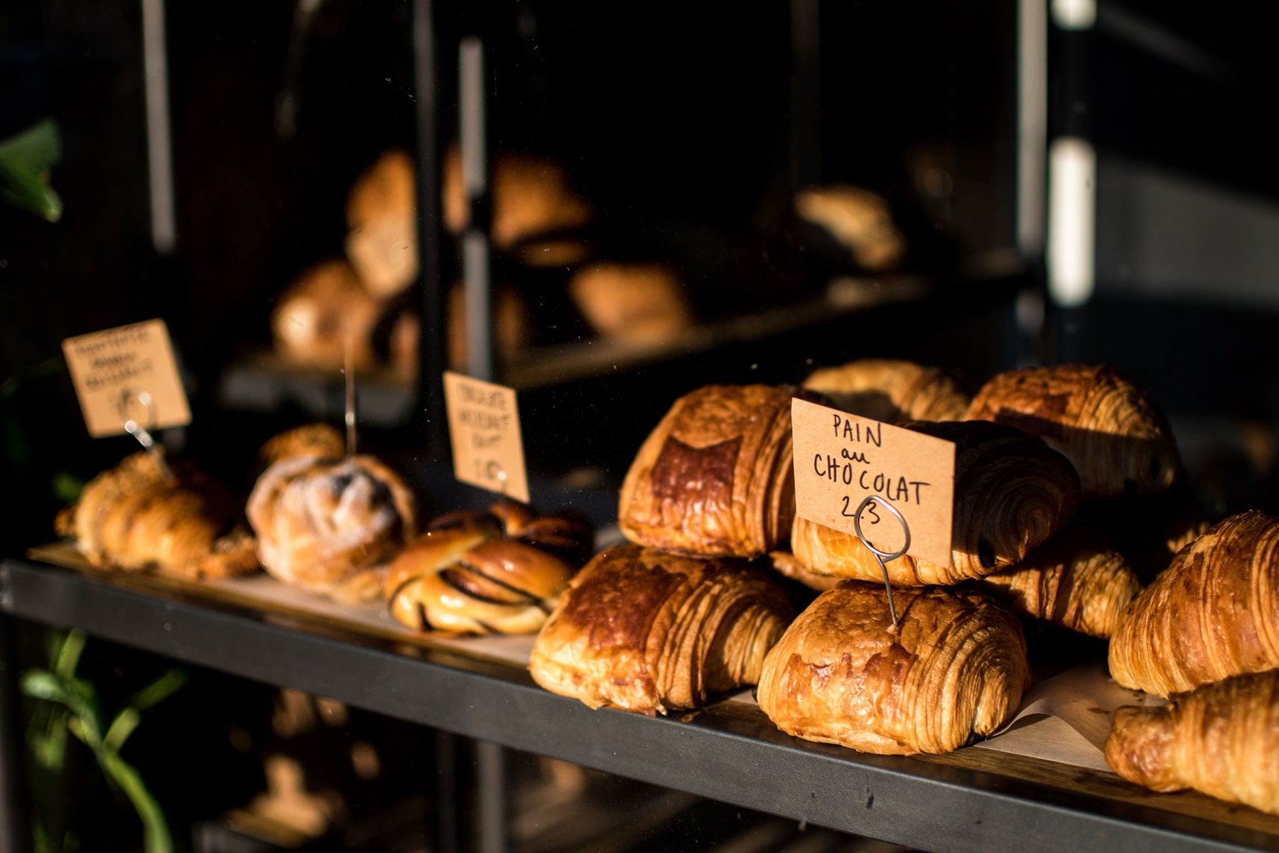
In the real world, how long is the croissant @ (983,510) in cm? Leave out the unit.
11.9

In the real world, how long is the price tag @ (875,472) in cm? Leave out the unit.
7.8

